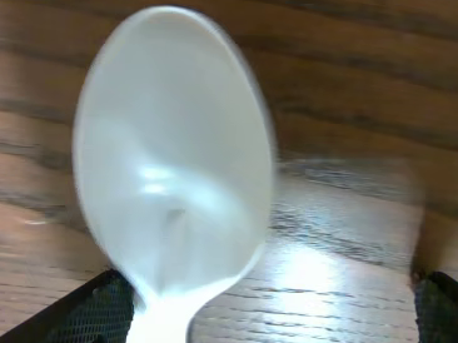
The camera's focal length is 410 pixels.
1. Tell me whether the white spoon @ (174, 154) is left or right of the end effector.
That's left.
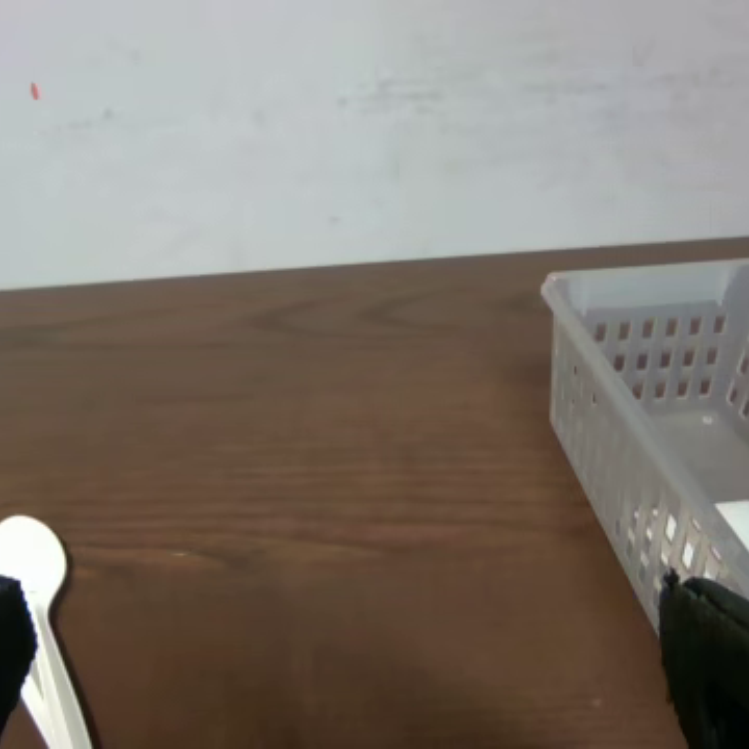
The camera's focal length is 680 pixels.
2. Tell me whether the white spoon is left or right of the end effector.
That's left.
